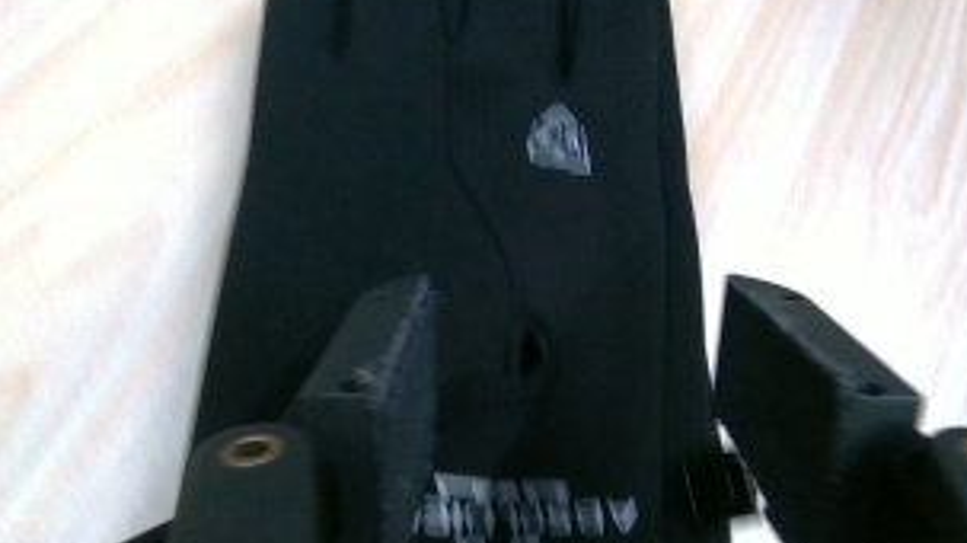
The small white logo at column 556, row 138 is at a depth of 7in.
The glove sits 7in from the camera.
